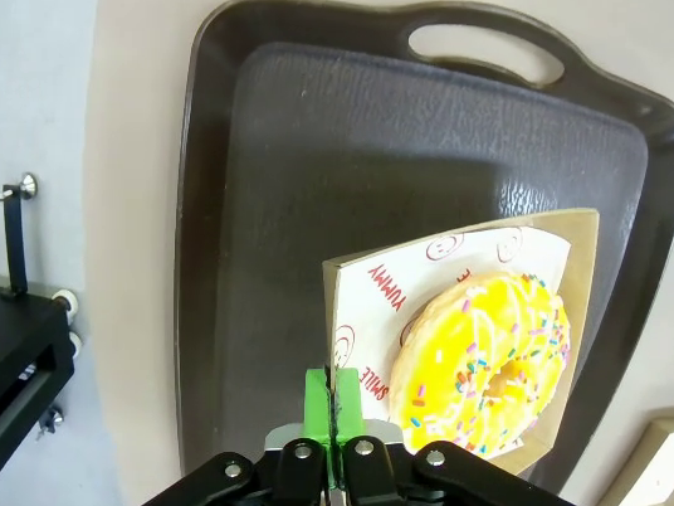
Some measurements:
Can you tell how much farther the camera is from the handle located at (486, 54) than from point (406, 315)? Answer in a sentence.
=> That's about 56 millimetres.
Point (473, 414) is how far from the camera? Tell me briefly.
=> Somewhere near 168 millimetres.
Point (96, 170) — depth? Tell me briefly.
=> Estimated at 237 millimetres.
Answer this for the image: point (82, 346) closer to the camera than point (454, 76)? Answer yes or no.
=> no
